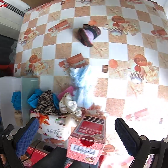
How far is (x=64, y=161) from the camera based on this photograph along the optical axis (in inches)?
14.75

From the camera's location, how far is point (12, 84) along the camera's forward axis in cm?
38.3

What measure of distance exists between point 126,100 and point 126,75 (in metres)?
0.081

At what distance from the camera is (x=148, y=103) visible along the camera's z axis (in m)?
0.265

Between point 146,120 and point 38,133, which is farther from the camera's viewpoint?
point 38,133

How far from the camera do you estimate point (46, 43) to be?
1.100ft

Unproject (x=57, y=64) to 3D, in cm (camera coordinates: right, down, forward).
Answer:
(-10.0, -7.5, 32.9)

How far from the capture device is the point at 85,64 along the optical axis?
0.308 m

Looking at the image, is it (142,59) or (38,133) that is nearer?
(142,59)

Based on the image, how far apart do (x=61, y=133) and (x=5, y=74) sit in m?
0.912

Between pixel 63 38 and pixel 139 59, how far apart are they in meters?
0.288

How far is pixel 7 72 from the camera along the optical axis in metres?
0.692

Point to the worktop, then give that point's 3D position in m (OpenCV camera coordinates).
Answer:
(142,97), at (0.204, 0.041, 0.270)

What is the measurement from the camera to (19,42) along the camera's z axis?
1.209 ft

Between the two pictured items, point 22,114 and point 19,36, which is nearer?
point 22,114

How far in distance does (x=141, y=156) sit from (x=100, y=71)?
0.274 meters

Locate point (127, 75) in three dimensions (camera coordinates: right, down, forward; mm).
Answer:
(145, -29, 280)

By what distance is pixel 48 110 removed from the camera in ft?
0.872
